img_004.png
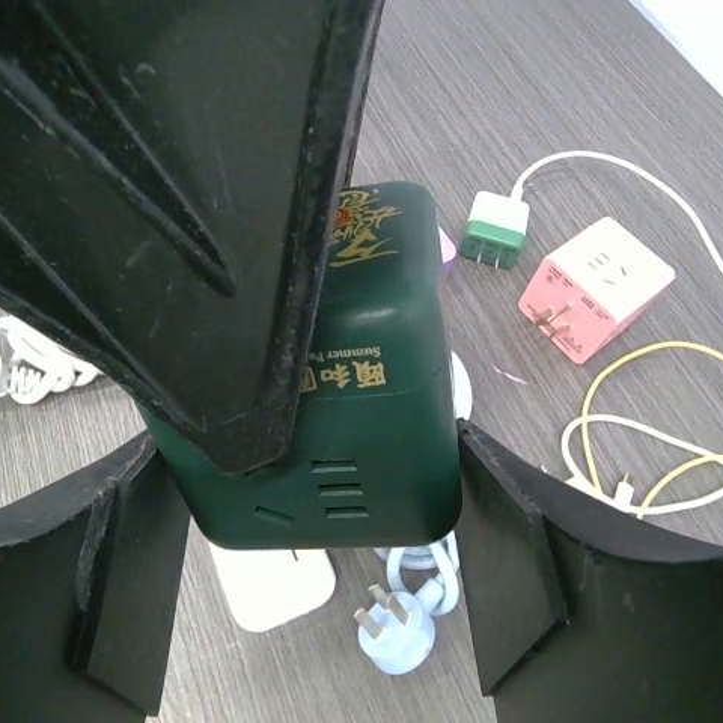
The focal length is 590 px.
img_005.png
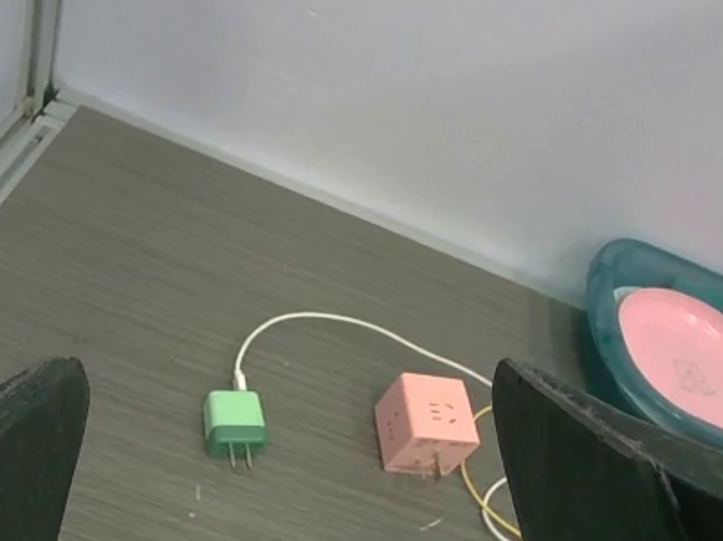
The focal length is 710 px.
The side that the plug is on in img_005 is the left.
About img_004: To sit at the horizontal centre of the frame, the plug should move left.
